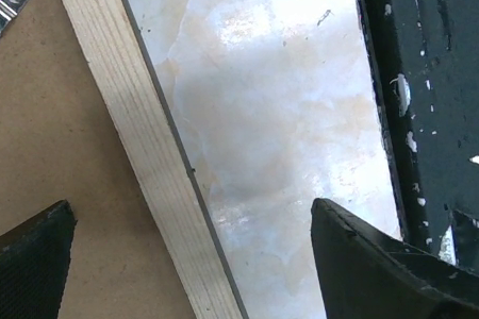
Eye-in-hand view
(1) What's the depth of the small metal clip at (3,7) in this frame? Give it in centimetres. Number only.
Solution: 13.3
(2) Left or right: where is the small metal clip at (3,7) relative to the jaws?
Solution: left
